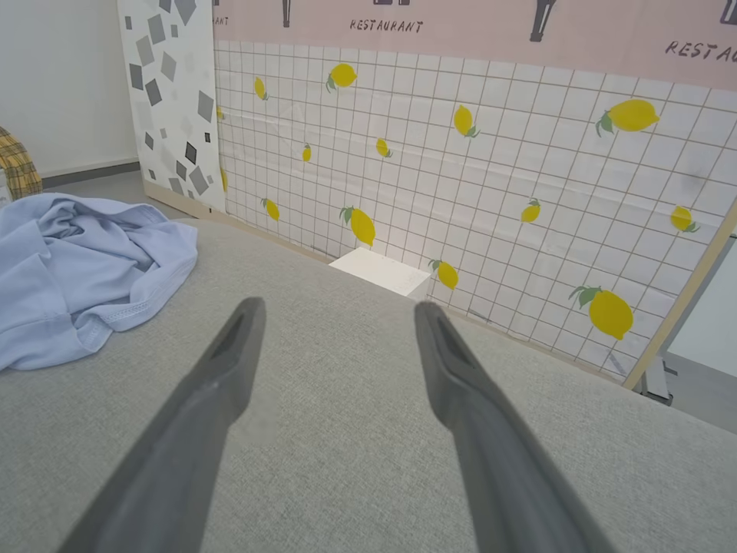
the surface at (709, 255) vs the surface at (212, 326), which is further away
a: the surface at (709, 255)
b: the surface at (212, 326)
a
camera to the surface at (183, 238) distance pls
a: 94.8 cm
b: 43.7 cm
b
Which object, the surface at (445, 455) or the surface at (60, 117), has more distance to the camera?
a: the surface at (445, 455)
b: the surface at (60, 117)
b
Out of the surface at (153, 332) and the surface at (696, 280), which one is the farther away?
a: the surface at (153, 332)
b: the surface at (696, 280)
b
